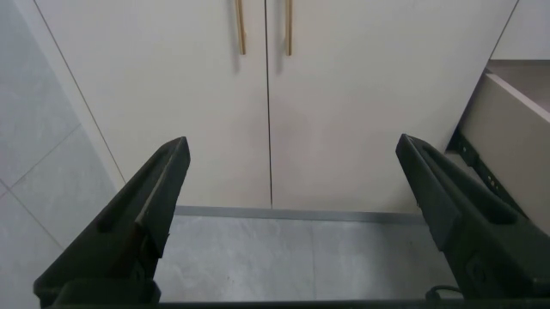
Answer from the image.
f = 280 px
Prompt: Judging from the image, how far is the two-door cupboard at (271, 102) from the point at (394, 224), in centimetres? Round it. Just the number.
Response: 57

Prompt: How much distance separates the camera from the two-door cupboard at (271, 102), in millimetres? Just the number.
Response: 586

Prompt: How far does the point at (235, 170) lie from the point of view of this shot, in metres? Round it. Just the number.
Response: 0.71

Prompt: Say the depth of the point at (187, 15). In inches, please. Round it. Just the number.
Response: 19

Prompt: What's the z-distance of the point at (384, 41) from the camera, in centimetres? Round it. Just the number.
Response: 50

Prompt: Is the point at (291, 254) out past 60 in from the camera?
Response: nope

